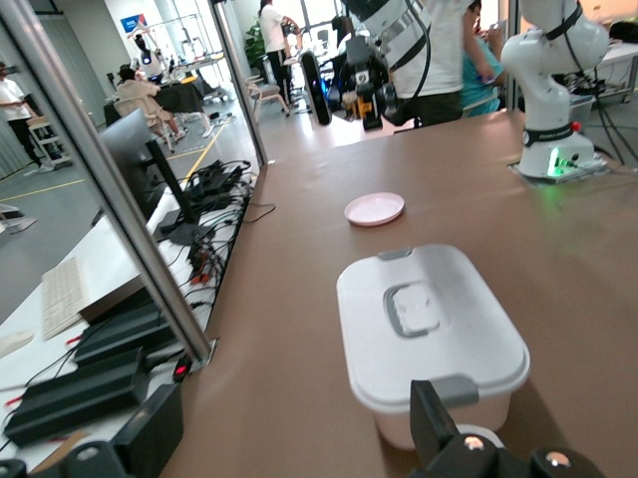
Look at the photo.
Q1. i need the depth for the surface at [337, 223]
Answer in meters. Digits only.
A1. 1.22

Q2. What distance is the surface at [549, 83] from the camera at, in meters? Digits only.
A2. 1.03

Q3. distance the surface at [337, 223] and the surface at [392, 234]
Answer in meters. Digits only.
A3. 0.20

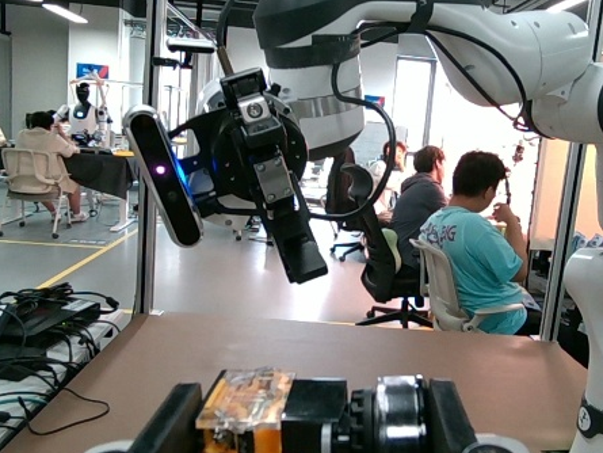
Q4. i need the depth for the surface at [58, 366]
Answer in meters. Digits only.
A4. 1.17

Q5. What distance is the surface at [235, 372] from the camera at, in meters? Digits only.
A5. 0.18

Q6. distance the surface at [107, 361] and the surface at [235, 372]
Answer in meters. Digits only.
A6. 1.16

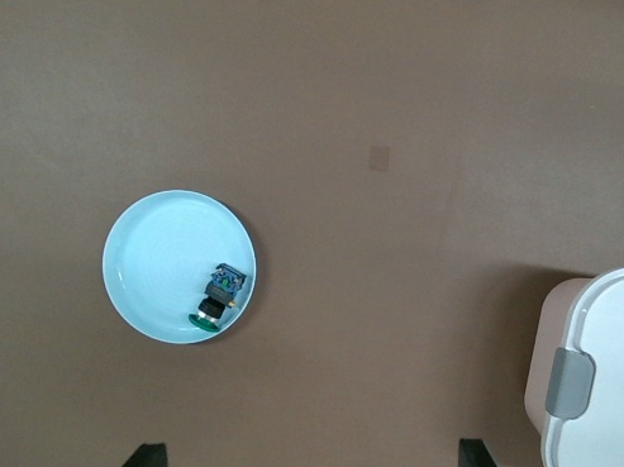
Q7. i need the depth for the surface at [155, 460]
Answer in meters. Digits only.
A7. 0.14

Q8. What distance is the surface at [247, 280] from the camera at, in meters? Digits only.
A8. 0.60

Q9. distance the surface at [537, 210] and the surface at [247, 280]
Answer in meters. Digits only.
A9. 0.36

